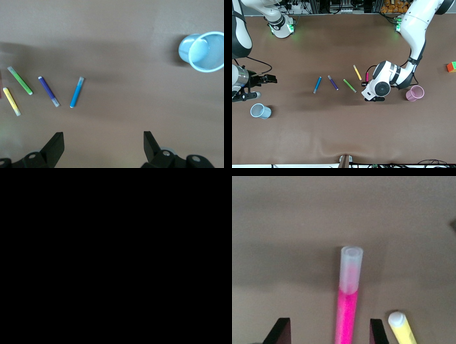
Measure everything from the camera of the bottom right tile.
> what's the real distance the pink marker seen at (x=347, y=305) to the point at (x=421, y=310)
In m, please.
0.068m
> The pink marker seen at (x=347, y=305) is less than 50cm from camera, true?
yes
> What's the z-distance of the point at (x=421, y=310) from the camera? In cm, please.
22.6cm
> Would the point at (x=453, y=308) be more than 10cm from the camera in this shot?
yes
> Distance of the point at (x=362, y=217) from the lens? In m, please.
0.170m
